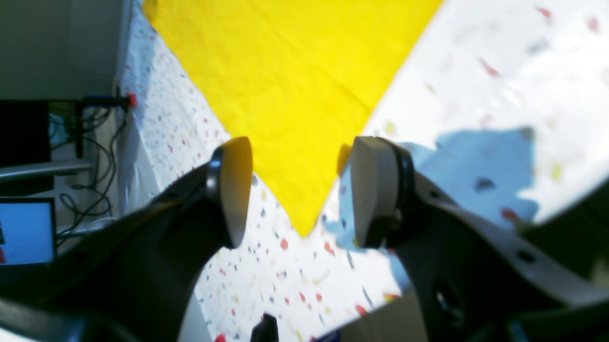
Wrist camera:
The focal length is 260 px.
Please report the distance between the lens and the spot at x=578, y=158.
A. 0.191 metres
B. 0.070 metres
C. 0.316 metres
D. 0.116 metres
D. 0.116 metres
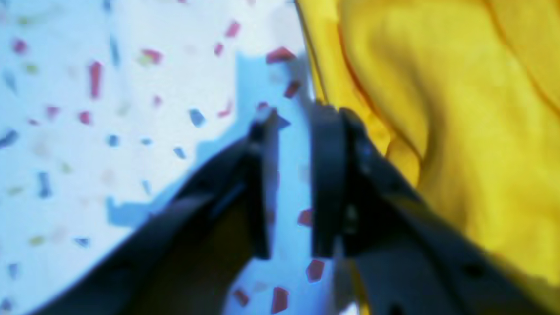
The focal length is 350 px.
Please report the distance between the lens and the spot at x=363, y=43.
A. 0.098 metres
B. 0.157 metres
B. 0.157 metres
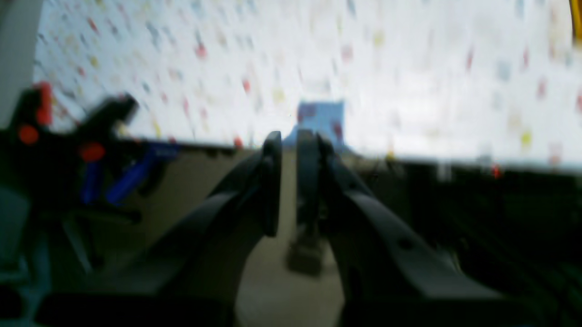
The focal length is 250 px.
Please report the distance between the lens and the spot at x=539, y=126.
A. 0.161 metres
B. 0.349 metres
A. 0.161 metres
